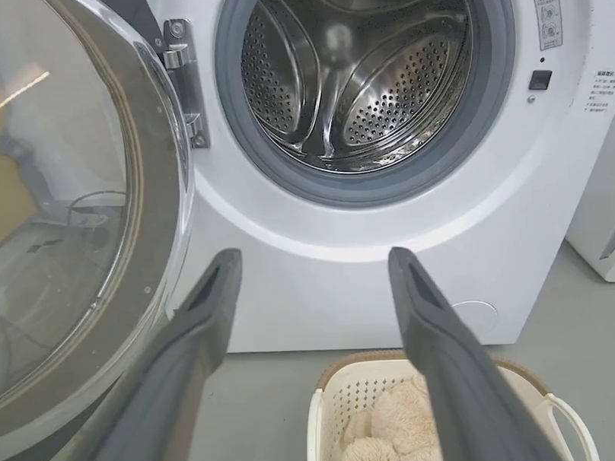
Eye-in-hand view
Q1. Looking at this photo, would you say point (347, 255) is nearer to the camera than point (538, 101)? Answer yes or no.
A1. no

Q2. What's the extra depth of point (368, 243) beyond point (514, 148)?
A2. 0.08 m

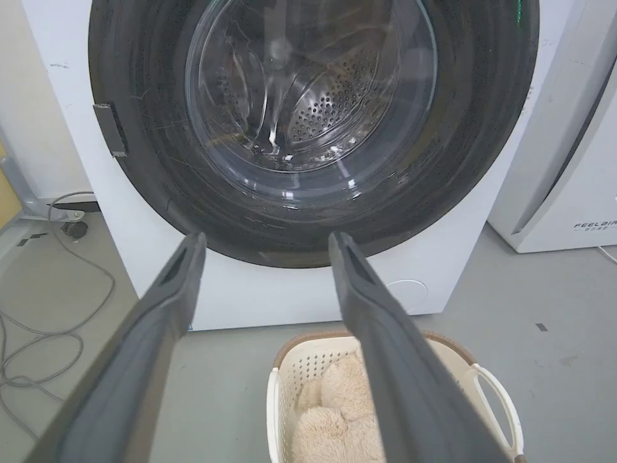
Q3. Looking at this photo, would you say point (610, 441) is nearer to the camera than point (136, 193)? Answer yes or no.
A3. no

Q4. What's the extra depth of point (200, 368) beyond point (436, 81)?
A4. 0.20 m

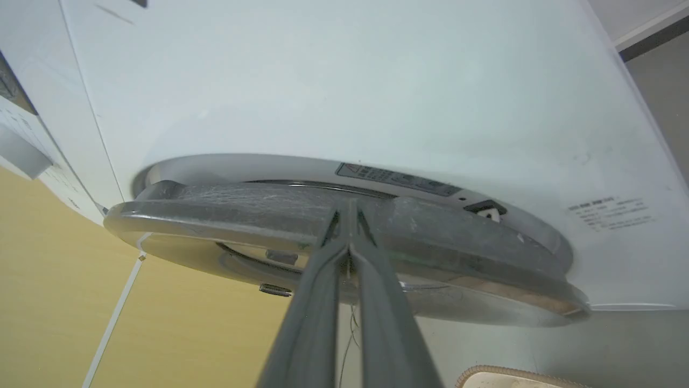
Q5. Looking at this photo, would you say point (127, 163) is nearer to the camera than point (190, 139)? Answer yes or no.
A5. no

